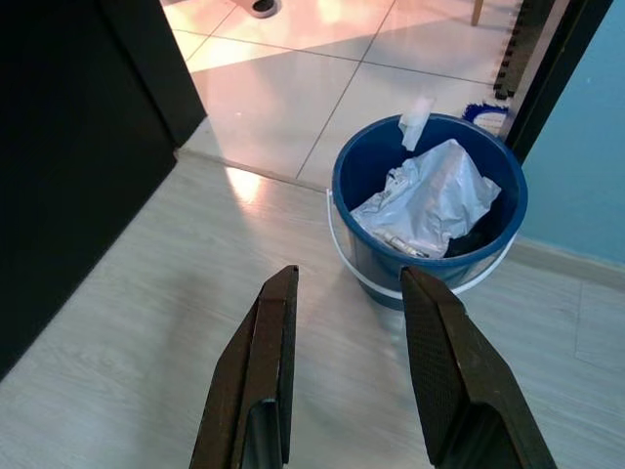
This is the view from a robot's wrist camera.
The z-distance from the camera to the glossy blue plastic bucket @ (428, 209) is 67.8cm.
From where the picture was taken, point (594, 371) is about 69.5cm away.
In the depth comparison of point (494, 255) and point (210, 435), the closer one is point (210, 435).
